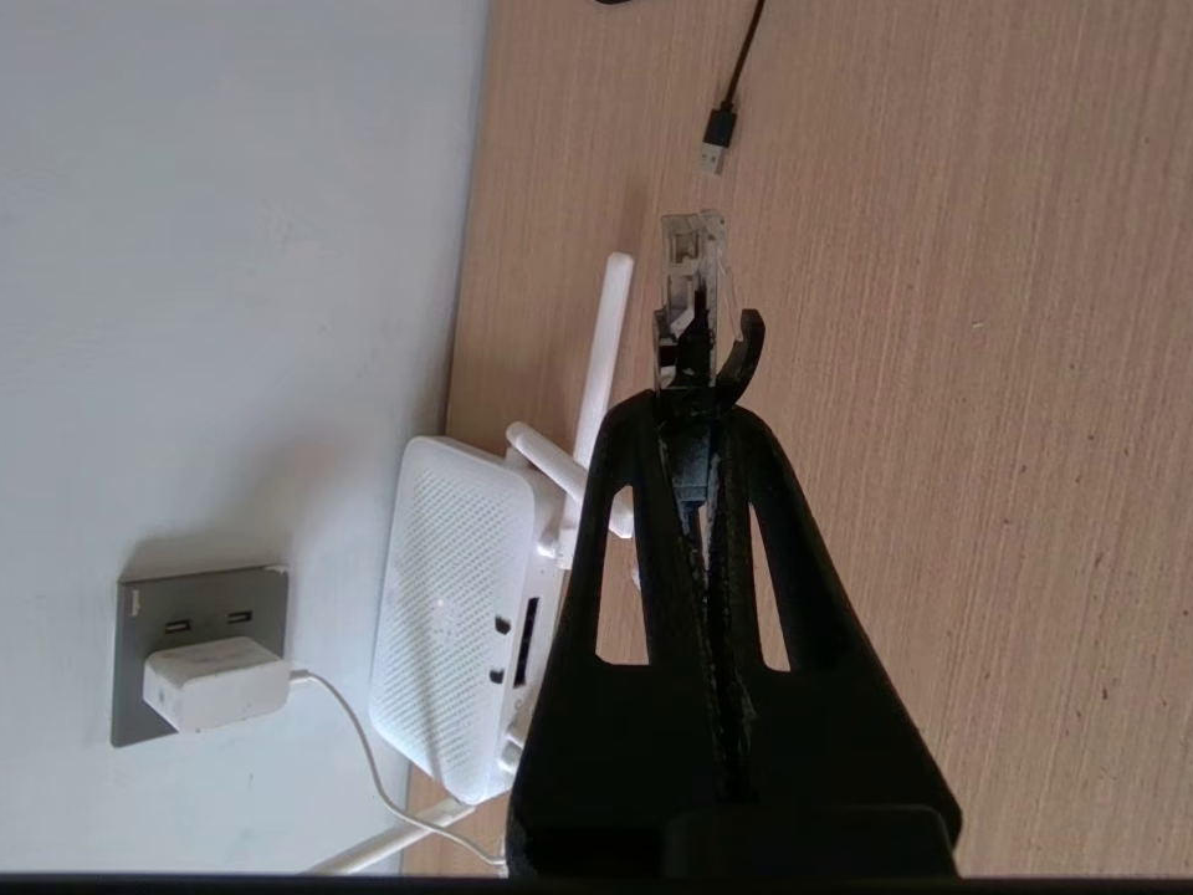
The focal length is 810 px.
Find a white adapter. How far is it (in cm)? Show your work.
Pixel: (218, 685)
Edge pixels: (209, 641), (224, 723)
Span in the image = sqrt((224 - 209)^2 + (723 - 641)^2) = 83 px
Physical span ≈ 4.4 cm
Distance = focal length * physical span / span in the image = 810 * 4.4 / 83 = 42.9 cm
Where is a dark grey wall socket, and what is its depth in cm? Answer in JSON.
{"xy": [179, 610], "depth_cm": 42.1}
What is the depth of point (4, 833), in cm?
38.0
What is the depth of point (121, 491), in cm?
39.0
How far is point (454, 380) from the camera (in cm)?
53.7
